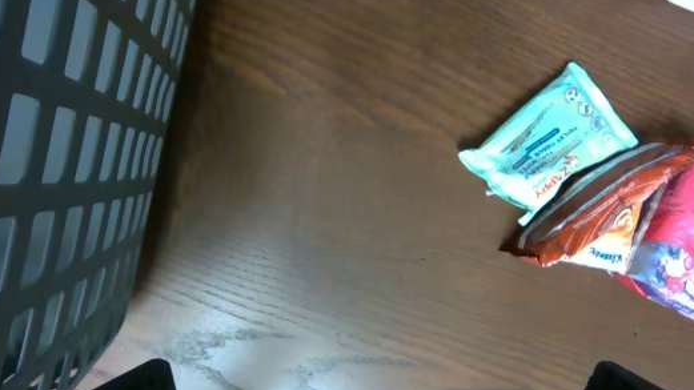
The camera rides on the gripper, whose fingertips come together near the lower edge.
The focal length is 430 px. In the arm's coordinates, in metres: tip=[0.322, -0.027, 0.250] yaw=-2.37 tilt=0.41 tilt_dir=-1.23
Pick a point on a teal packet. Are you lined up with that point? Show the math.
Teal packet: at (565, 132)
Spot straight below the gripper: (319, 246)
Error right in the image: about 0.190 m
Error up in the image: about 0.092 m
Image right, in the arm's axes = (cos(yaw), sin(yaw)) = (cos(-2.37), sin(-2.37)) = (-0.717, -0.697)
Image up, in the arm's axes = (-sin(yaw), cos(yaw)) = (0.697, -0.717)
Move = error right * image right + error up * image up = 0.190 * (-0.717, -0.697) + 0.092 * (0.697, -0.717) = (-0.072, -0.198) m
New position = tip + move = (0.322, -0.027) + (-0.072, -0.198) = (0.250, -0.225) m
Distance to move = sqrt((-0.072)^2 + (-0.198)^2) = 0.211 m
Lined up (within 0.02 m)? 0.211 >= 0.02, so no
